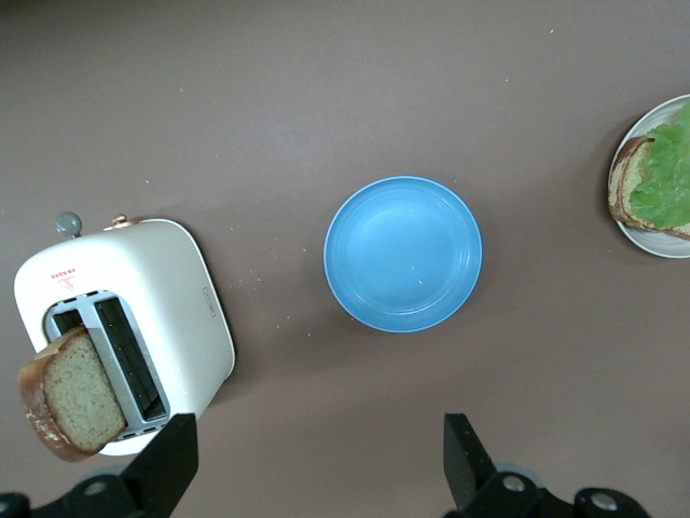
(1) Treated as a south-up map, would the bread slice near (x=72, y=409) lie to the south of the toaster near (x=133, y=281)?
Solution: no
(2) Would it be a mistake to say the bread slice near (x=72, y=409) is smaller than the blue plate near (x=403, y=242)?
Solution: no
(3) To fill a windowsill from end to end, which would you need a smaller number of, the blue plate near (x=403, y=242) or the bread slice near (x=72, y=409)?
Solution: the blue plate
